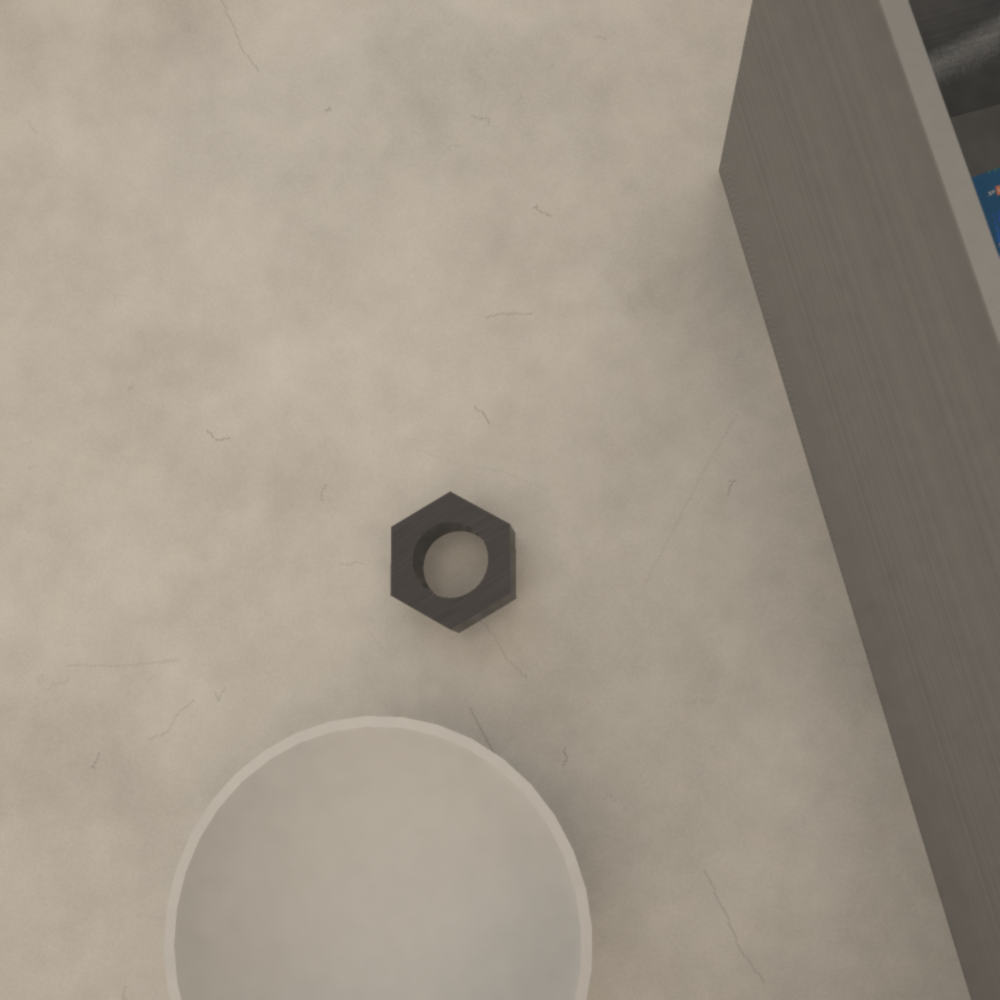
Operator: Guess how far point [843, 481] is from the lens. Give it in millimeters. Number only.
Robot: 322
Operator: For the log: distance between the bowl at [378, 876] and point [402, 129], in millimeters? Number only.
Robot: 260
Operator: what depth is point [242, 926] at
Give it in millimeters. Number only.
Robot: 335
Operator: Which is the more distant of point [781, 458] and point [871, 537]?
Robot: point [781, 458]
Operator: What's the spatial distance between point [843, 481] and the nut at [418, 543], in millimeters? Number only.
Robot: 133
